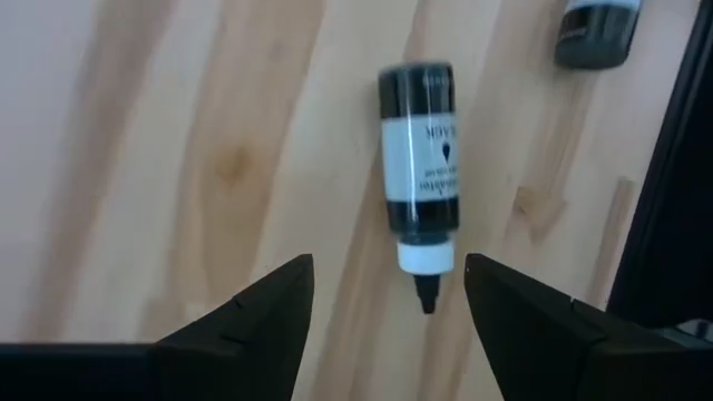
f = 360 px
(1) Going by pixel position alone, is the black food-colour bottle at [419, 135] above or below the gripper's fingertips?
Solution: Above
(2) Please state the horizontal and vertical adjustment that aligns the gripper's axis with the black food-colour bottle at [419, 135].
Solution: Right 1.6 cm, then up 2.9 cm
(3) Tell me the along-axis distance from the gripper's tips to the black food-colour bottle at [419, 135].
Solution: Approximately 6.3 cm
